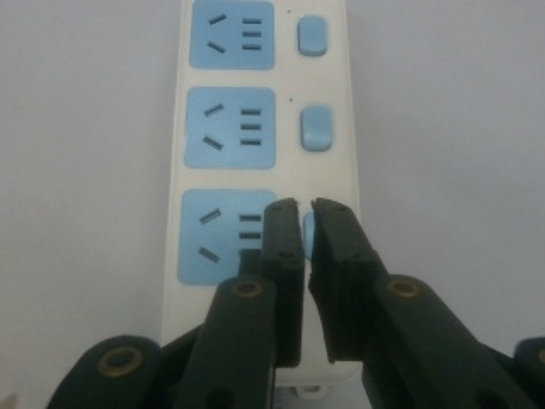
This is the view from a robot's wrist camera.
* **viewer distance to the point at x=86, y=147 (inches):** 6.6
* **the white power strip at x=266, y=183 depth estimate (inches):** 5.4
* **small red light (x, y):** Small red light not visible.
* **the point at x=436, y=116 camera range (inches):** 7.1
